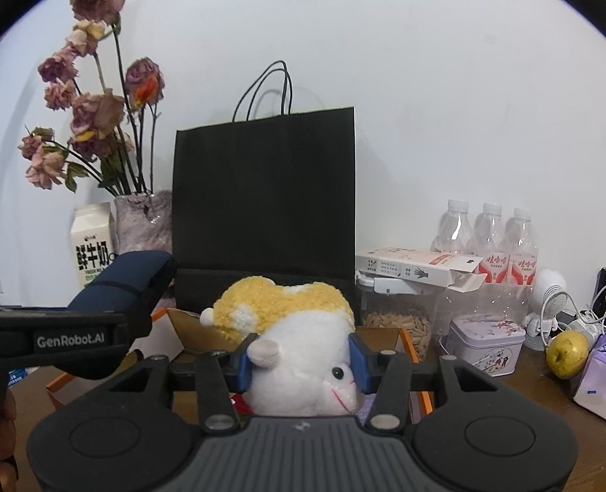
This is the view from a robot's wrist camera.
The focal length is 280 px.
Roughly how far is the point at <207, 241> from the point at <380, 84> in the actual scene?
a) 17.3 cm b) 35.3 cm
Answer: b) 35.3 cm
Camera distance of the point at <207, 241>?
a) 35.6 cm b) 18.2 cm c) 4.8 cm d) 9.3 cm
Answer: a) 35.6 cm
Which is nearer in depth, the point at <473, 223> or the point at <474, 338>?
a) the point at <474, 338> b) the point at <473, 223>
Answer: a) the point at <474, 338>
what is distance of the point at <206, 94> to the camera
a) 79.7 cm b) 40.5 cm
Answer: b) 40.5 cm
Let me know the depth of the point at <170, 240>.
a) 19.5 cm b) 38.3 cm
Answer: b) 38.3 cm
